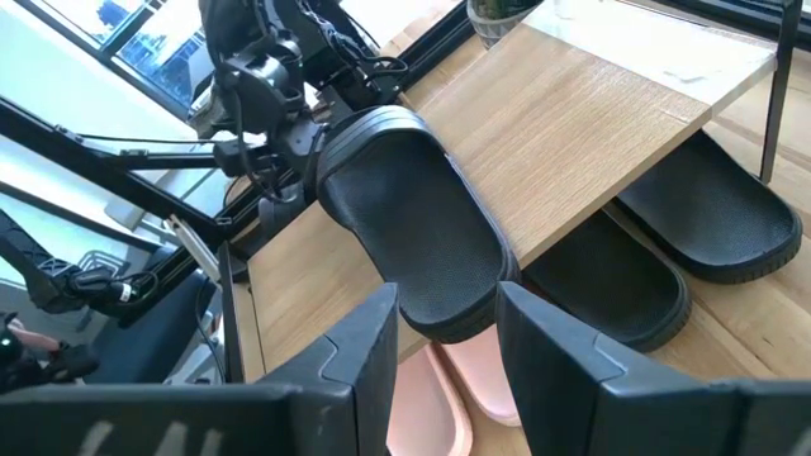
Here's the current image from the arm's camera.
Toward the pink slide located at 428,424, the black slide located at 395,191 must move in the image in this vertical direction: down.
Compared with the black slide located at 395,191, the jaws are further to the right in the image.
